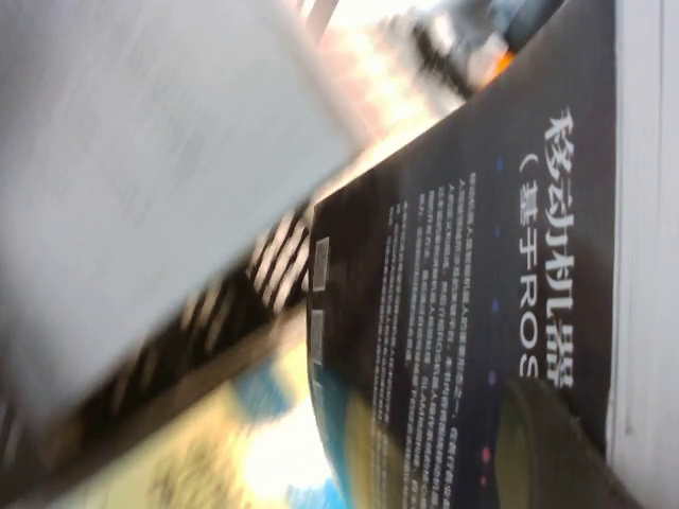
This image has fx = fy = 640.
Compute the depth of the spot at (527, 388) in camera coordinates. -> Approx. 10.4 centimeters
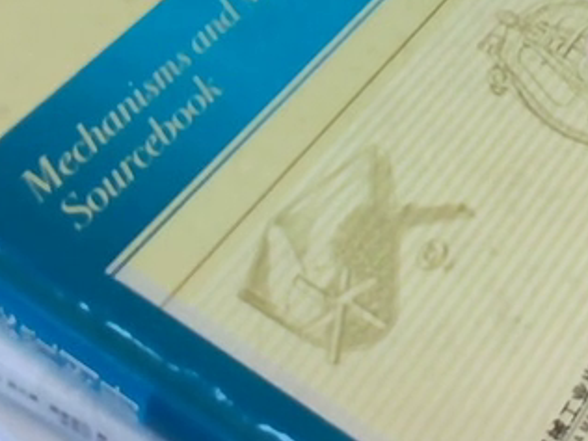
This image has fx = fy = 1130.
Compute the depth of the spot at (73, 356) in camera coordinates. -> Approx. 25.4 centimeters
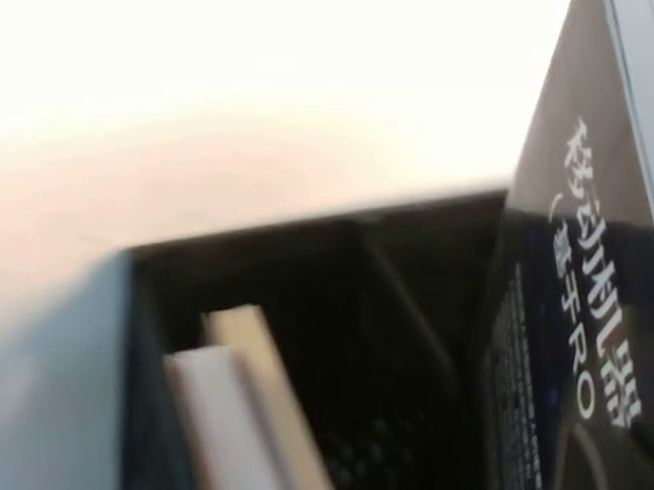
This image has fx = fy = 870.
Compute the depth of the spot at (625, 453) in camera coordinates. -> Approx. 9.9 centimeters
